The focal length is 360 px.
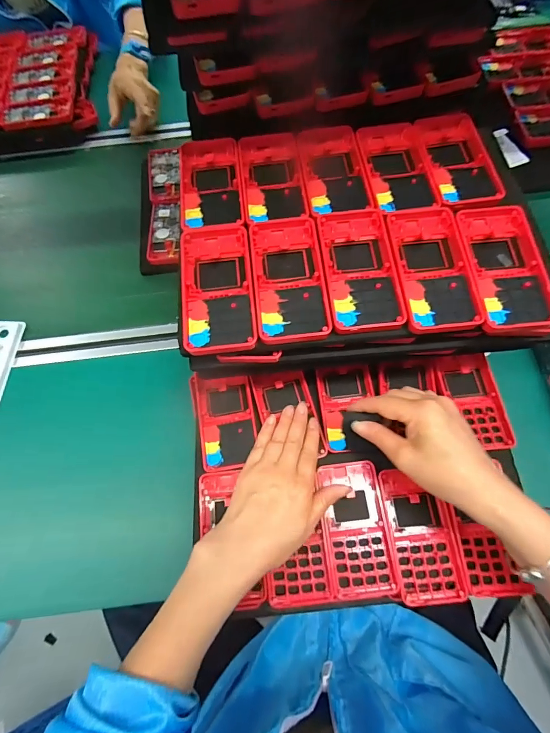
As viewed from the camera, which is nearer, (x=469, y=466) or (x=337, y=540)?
(x=469, y=466)

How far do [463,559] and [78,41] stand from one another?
3.915 feet

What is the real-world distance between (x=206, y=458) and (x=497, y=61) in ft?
2.36

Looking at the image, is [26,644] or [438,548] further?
[26,644]

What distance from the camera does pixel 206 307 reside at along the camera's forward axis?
322 mm

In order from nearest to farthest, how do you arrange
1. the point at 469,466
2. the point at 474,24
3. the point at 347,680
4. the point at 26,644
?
the point at 469,466 → the point at 347,680 → the point at 474,24 → the point at 26,644

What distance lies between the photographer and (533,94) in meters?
0.52

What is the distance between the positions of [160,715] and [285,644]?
0.579 feet

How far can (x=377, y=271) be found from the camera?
331 millimetres

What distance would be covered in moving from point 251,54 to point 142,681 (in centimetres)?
58.5

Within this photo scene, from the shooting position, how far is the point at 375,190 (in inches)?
14.37

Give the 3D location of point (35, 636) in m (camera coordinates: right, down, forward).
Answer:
(-0.706, 0.796, 1.069)

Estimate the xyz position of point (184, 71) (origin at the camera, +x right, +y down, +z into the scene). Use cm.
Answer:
(-9.8, -32.1, 39.4)

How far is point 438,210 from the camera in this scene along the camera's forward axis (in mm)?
349

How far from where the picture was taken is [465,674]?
0.42 metres

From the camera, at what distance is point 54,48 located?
0.79 metres

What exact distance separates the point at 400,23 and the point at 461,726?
688mm

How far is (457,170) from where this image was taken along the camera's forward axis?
375 mm

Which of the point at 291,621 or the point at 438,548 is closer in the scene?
the point at 438,548

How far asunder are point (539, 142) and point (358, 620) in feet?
2.17

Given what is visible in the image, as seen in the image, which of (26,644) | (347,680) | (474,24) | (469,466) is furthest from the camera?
(26,644)

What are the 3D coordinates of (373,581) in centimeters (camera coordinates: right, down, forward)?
(9.7, 21.0, 35.5)

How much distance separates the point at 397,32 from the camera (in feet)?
1.32
